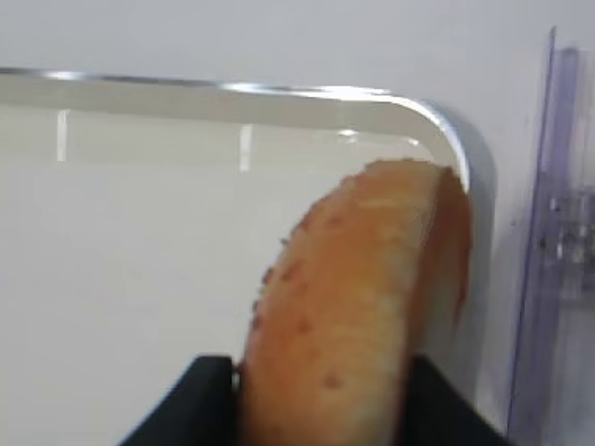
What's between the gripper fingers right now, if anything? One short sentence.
The gripper has a browned, bread-like item between its dark fingers.
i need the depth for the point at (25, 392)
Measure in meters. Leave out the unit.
0.312
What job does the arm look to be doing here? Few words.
Picking or placing a bread-like item
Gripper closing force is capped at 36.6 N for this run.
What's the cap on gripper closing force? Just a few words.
36.6 N
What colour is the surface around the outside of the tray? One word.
White
